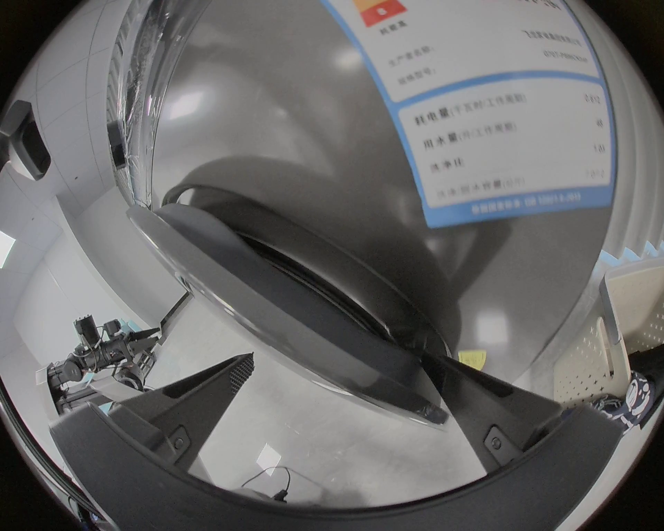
proximity winner the spot at (439, 151) vs the spot at (284, 389):
the spot at (439, 151)
the spot at (276, 124) depth (from camera):
2.0 inches
the spot at (315, 423) depth (from camera):
20.3 inches
real distance the spot at (314, 189) to the spot at (223, 146):
2.0 inches
the spot at (292, 416) z distance from camera:
22.4 inches
